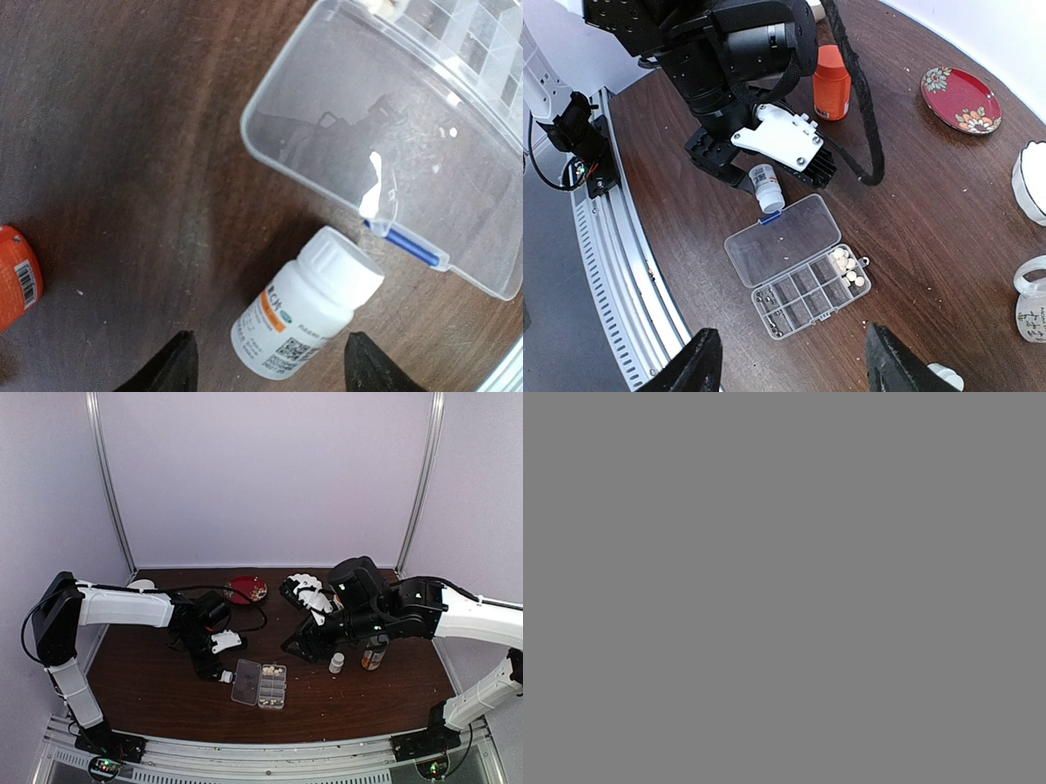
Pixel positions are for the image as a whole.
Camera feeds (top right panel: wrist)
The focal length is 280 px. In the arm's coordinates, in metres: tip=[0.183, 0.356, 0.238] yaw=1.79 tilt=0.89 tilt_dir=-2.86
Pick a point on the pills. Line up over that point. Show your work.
Pills: at (849, 265)
Where the gripper would land: (810, 330)
Offset right in the picture ≈ 0.047 m
Offset up in the picture ≈ 0.073 m
Picture right, in the arm's axes = (cos(yaw), sin(yaw)) = (cos(1.79), sin(1.79)) = (-0.217, 0.976)
Picture up, in the arm's axes = (-sin(yaw), cos(yaw)) = (-0.976, -0.217)
Move = offset right × picture right + offset up × picture up = 0.047 × (-0.217, 0.976) + 0.073 × (-0.976, -0.217) = (-0.081, 0.030) m
New position = tip + move = (0.183, 0.356) + (-0.081, 0.030) = (0.102, 0.386) m
Distance to move = √((-0.081)² + 0.030²) = 0.086 m
Lined up before moving (within 0.02 m)? 0.086 ≥ 0.02, so no
